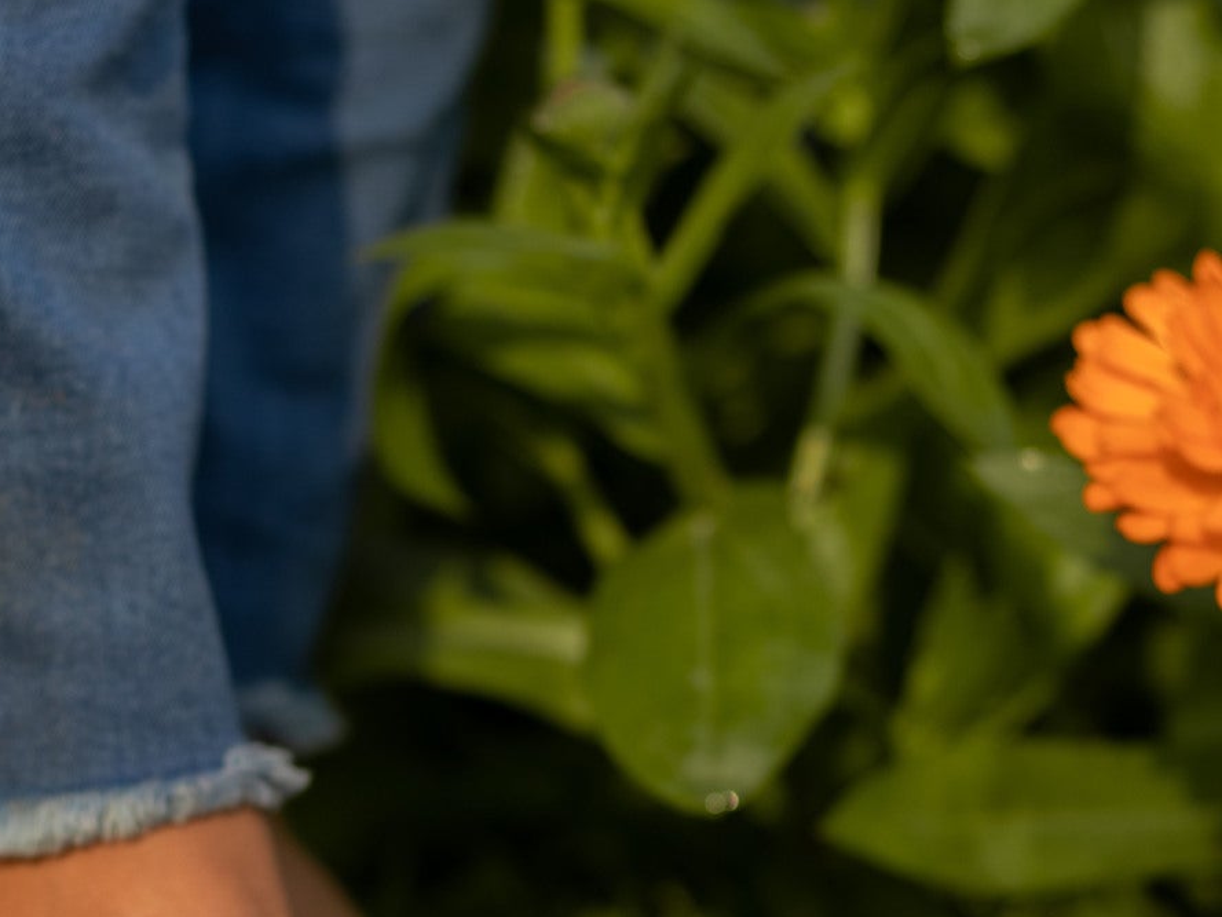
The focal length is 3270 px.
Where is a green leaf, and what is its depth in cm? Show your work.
Pixel: (713, 651)
Edges: (672, 804), (761, 483)
Size in the image = sqrt((761 - 672)^2 + (804 - 483)^2) = 333 px
Actual size: about 7.1 cm
Distance = focal length * actual size / size in the image = 3270 * 7.1 / 333 = 69.7 cm
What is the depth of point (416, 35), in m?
0.75
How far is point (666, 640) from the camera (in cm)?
70.8
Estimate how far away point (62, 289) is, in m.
0.59
